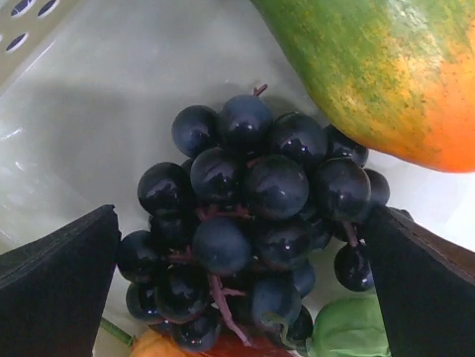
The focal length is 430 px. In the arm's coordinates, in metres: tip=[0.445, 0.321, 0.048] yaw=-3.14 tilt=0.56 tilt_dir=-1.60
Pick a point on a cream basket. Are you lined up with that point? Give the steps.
Cream basket: pixel (17, 136)
Going straight down, the gripper lands at: (241, 213)
Gap right in the image ≈ -0.082 m
Gap up in the image ≈ 0.023 m
Image right, in the arm's axes = (cos(yaw), sin(yaw)) = (cos(-3.14), sin(-3.14)) = (-1.000, -0.002)
Image up, in the arm's axes = (-sin(yaw), cos(yaw)) = (0.002, -1.000)
Move = gap right × image right + gap up × image up = -0.082 × (-1.000, -0.002) + 0.023 × (0.002, -1.000) = (0.082, -0.023) m
Target = tip + move = (0.445, 0.321) + (0.082, -0.023) = (0.527, 0.298) m
Length of the move = √(0.082² + (-0.023)²) = 0.085 m
Lined up (within 0.02 m)? 0.085 ≥ 0.02, so no
